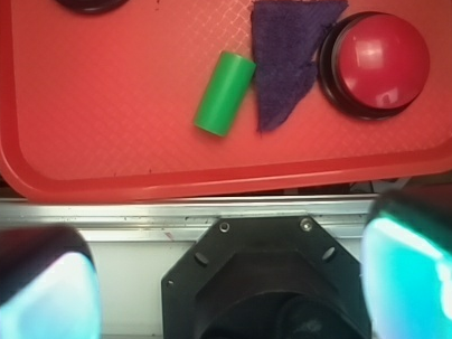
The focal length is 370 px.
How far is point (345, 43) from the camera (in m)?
0.274
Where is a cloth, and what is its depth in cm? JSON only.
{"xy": [285, 57], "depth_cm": 28.4}
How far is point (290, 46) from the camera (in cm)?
28.5
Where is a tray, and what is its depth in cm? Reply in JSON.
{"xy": [119, 147], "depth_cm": 29.3}
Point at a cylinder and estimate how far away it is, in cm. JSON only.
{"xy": [224, 93], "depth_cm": 27.7}
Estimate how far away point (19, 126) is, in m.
0.292
